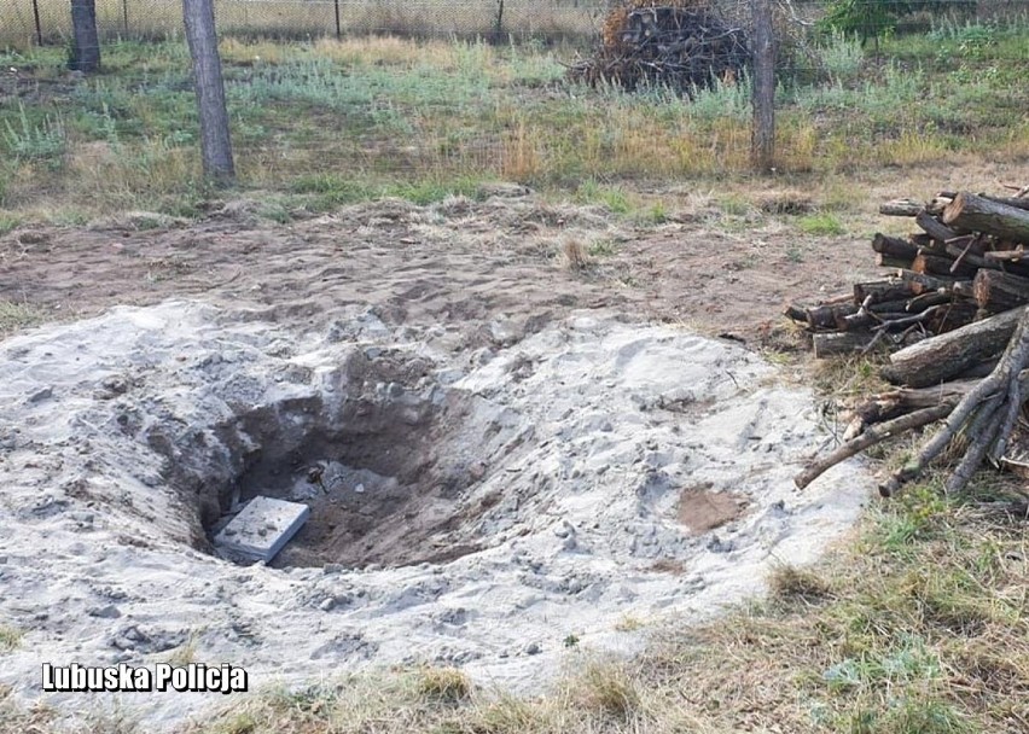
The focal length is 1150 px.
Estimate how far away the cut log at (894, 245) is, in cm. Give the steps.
Endpoints: (871, 242), (917, 253)
Real size ≈ 23.4 cm
Size in the image = √((917 - 871)² + (253 - 242)²) = 47 px
Depth = focal length · real size / size in the image = 1150 · 23.4 / 47 = 572.6 cm
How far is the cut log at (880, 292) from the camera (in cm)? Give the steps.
Endpoints: (853, 294), (911, 287)
Real size ≈ 29.2 cm
Size in the image = √((911 - 853)² + (294 - 287)²) = 58 px
Depth = focal length · real size / size in the image = 1150 · 29.2 / 58 = 579.0 cm
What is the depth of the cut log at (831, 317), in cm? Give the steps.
Endpoints: (805, 315), (857, 308)
Real size ≈ 27.5 cm
Size in the image = √((857 - 805)² + (315 - 308)²) = 52 px
Depth = focal length · real size / size in the image = 1150 · 27.5 / 52 = 608.2 cm
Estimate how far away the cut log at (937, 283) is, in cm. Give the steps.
Endpoints: (897, 276), (972, 291)
Real size ≈ 36.0 cm
Size in the image = √((972 - 897)² + (291 - 276)²) = 76 px
Depth = focal length · real size / size in the image = 1150 · 36.0 / 76 = 544.7 cm
